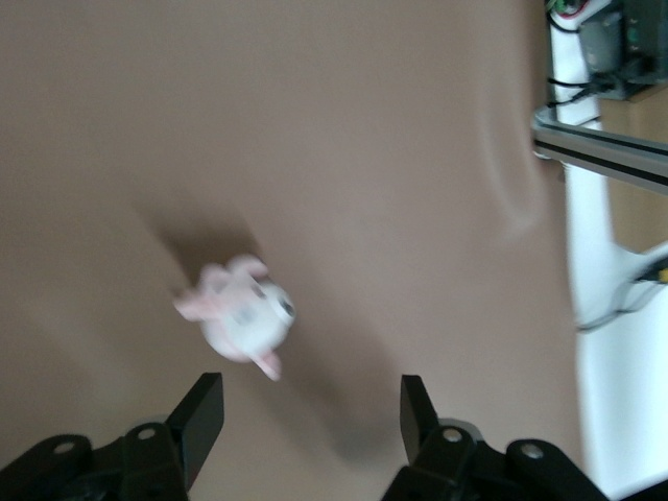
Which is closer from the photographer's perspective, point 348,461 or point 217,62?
point 217,62

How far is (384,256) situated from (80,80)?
478 mm

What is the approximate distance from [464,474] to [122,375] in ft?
2.307

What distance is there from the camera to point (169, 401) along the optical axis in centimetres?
71.1

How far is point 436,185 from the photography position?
62.9 centimetres

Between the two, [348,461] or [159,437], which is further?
[348,461]

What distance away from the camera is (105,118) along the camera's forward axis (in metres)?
0.500

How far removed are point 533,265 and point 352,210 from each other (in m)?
0.368

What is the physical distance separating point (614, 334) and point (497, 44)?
2.198 ft

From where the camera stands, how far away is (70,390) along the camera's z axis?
66.1 centimetres

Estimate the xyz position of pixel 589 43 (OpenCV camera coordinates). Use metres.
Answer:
(0.356, -0.299, 0.566)

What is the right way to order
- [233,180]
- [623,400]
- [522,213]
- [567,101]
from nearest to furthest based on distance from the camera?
[233,180], [567,101], [522,213], [623,400]

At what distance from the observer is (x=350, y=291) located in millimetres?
686

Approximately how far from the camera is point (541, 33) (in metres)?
0.559

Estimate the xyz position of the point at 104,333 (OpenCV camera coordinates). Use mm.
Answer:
(-363, 123, 628)

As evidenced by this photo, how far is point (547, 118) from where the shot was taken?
60.8 cm

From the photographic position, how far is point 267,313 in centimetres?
53.0

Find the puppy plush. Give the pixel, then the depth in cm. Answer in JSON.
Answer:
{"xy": [240, 318], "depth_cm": 51.8}
